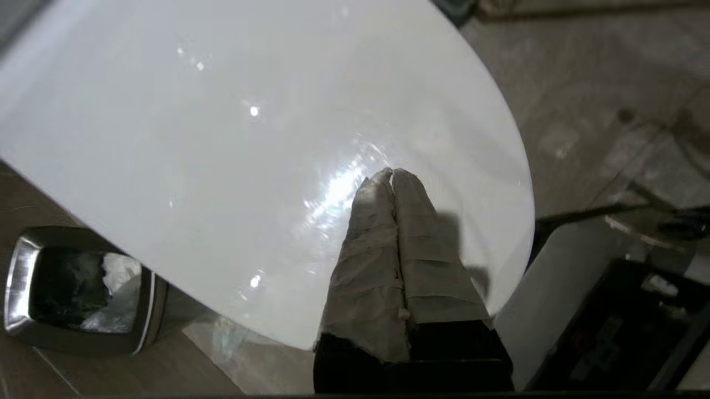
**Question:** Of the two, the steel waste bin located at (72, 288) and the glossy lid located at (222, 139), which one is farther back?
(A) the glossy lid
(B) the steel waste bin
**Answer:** B

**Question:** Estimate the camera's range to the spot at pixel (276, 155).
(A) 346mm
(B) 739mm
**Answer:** A

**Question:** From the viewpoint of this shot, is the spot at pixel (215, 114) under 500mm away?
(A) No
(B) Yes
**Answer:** B

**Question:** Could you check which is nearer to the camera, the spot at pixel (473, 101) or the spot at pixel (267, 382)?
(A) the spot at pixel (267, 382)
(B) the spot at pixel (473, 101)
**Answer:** B

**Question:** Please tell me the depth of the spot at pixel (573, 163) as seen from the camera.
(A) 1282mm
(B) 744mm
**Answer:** B

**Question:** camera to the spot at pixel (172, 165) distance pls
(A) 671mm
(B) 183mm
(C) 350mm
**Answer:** C

